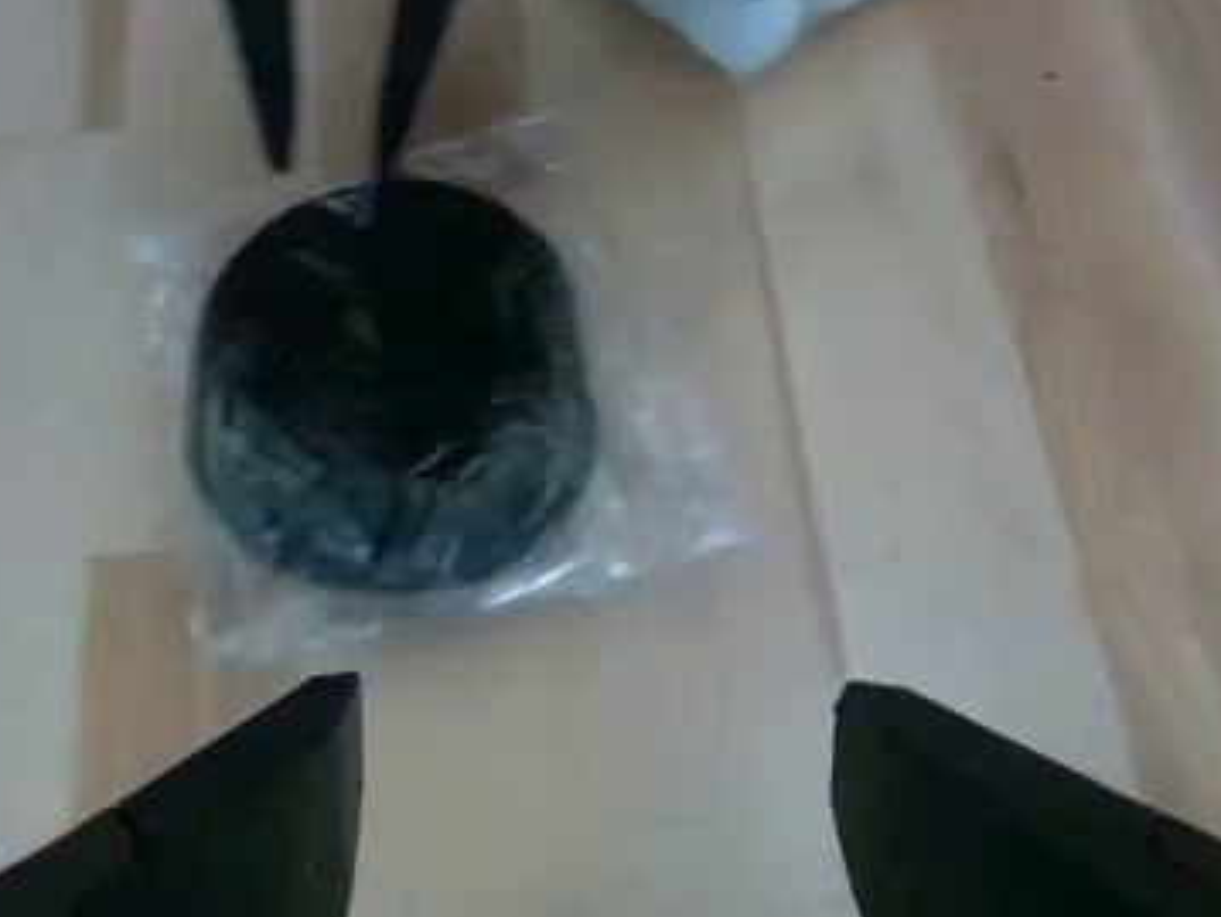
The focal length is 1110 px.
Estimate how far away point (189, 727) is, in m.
0.192
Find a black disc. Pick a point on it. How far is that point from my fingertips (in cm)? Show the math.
Where the fingertips would meet: at (597, 716), depth ≈ 10.9 cm
Black disc: at (397, 421), depth ≈ 20.5 cm
Ahead = object depth - fingertip depth = 20.5 - 10.9 = 9.6 cm
Right of the fingertips ≈ -2.8 cm
Down from the fingertips ≈ -3.8 cm
Total distance = √(ahead² + right² + down²) = √(9.6² + (-2.8)² + (-3.8)²) = 10.7 cm
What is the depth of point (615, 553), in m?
0.201
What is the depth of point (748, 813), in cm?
18.3
